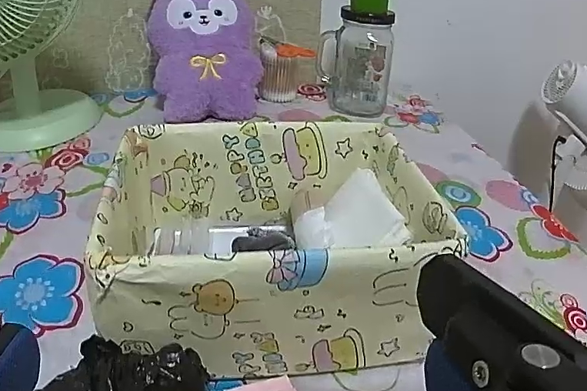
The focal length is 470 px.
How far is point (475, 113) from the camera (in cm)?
80.4
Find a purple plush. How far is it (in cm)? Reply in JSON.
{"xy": [201, 25], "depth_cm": 57.4}
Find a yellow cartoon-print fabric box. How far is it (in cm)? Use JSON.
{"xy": [282, 310], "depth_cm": 23.2}
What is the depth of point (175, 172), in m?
0.355
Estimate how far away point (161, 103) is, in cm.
65.8
